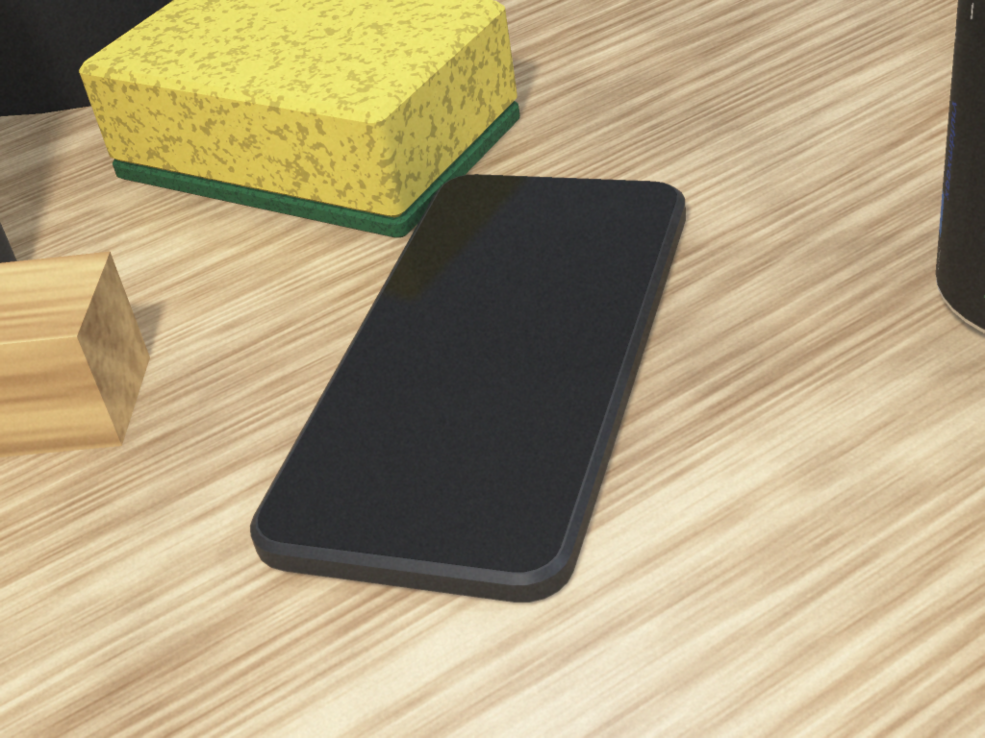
- the phone at (480, 392) camera range: 30.8 cm.
- nearer to lens (the point at (793, 729) / the sponge at (308, 103)): The point at (793, 729).
- measured distance the sponge at (308, 103) to the point at (135, 71): 6.1 cm.
- the point at (135, 71) vs the point at (878, 694) nearer: The point at (878, 694).
